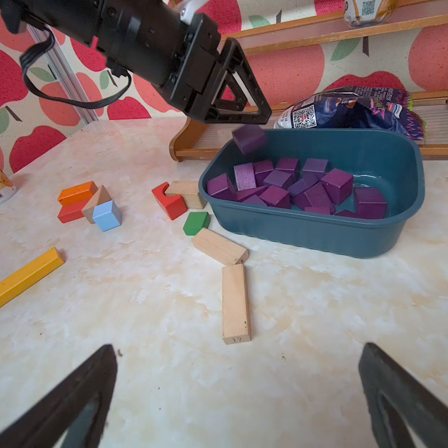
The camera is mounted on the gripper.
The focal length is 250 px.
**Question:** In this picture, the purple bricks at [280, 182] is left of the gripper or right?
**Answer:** right

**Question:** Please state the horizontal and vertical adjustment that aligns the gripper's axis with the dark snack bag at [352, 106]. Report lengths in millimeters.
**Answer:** Shift 161 mm right and 58 mm up.

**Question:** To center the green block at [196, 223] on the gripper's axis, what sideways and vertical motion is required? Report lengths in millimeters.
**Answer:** To center the green block at [196, 223] on the tool axis, the gripper moves 56 mm left and 76 mm down.

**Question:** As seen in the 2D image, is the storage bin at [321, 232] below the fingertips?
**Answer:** No.

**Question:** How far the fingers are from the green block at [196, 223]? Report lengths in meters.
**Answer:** 0.261 m away.

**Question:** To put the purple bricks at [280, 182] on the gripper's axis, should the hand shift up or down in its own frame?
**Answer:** It's down.

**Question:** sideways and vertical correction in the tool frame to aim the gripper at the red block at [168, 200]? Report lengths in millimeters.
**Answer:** To line the gripper up with the red block at [168, 200] in its own frame, it should move 103 mm left and 60 mm down.

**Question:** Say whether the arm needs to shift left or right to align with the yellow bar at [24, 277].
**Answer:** Looks like left.

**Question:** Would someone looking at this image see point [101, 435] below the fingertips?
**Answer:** Yes.

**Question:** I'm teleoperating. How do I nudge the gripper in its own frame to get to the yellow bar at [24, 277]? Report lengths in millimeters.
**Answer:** The fingertips will meet the yellow bar at [24, 277] after a gripper-frame move of 291 mm left, 136 mm down and 206 mm forward.

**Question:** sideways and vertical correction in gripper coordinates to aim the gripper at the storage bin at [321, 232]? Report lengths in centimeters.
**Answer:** The gripper should go 8.7 cm right and 4.2 cm down.

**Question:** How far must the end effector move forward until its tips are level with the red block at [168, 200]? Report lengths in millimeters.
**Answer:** 281 mm in the pointing direction.

